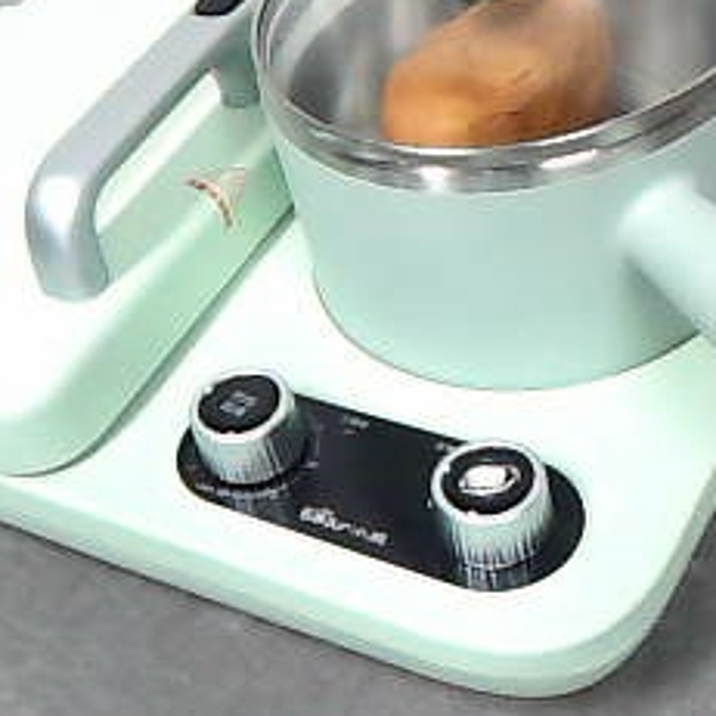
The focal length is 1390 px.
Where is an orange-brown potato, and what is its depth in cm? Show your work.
Position in the image: (519, 69)
Opposite edges: (382, 106), (609, 43)
Apparent size = √((609 − 382)² + (106 − 43)²) = 236 px
Physical size ≈ 6.9 cm
Depth = focal length × physical size ÷ apparent size = 1390 × 6.9 ÷ 236 = 40.6 cm
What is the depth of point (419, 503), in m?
0.417
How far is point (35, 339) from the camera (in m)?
0.452
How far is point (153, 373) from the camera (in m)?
0.471
